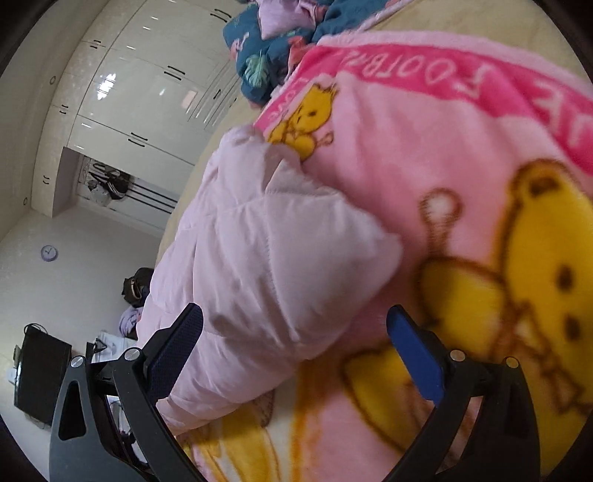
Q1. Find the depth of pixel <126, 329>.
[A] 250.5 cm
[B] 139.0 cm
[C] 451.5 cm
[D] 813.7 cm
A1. B

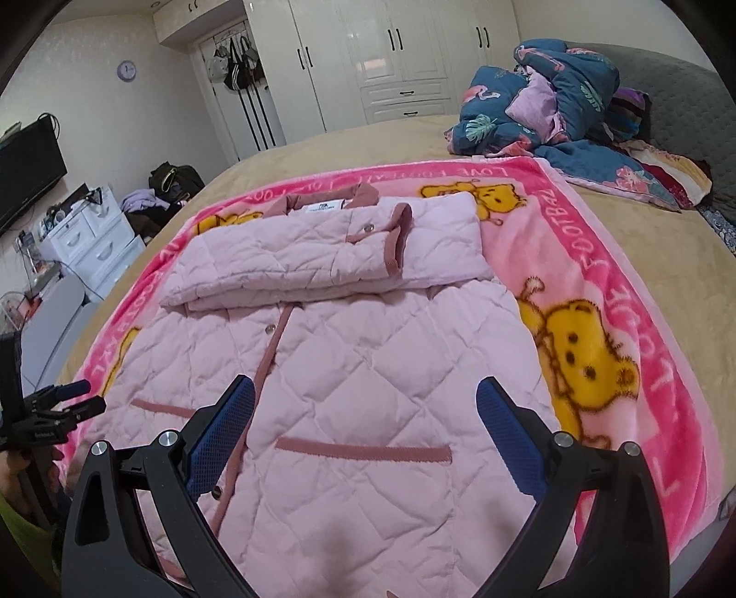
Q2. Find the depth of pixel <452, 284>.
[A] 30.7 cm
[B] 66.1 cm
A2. A

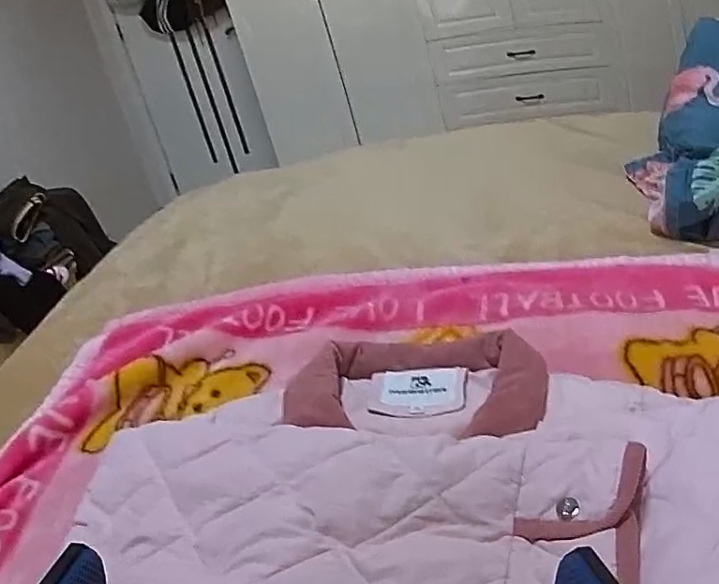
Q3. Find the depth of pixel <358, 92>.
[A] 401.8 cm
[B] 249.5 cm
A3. B

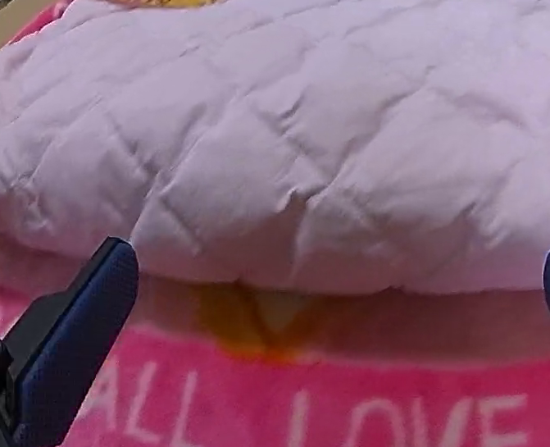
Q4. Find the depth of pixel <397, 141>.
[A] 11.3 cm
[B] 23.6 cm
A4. B

